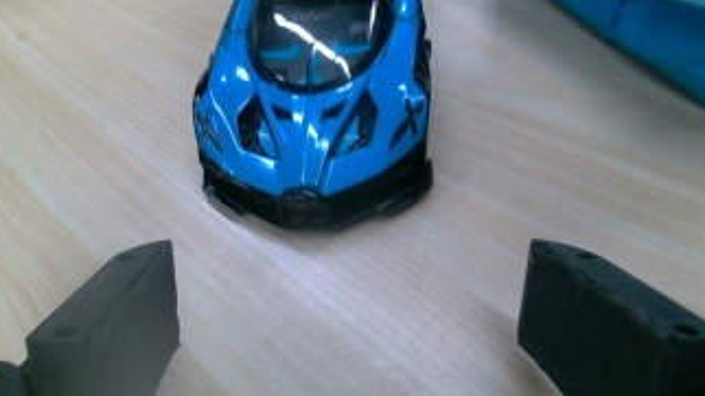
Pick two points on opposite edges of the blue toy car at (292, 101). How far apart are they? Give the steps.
Real span ~ 6.5 cm
Opposite edges: (193, 101), (428, 101)
Apparent span = 428 - 193 = 235 px
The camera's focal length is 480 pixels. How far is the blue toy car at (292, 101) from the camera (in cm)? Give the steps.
Depth = focal length * real span / apparent span = 480 * 6.5 / 235 = 13.3 cm
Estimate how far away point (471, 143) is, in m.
0.143
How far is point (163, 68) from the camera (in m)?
0.185
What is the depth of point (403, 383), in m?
0.108
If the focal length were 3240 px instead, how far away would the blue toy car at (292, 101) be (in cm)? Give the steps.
Depth = focal length * real span / apparent span = 3240 * 6.5 / 235 = 89.6 cm
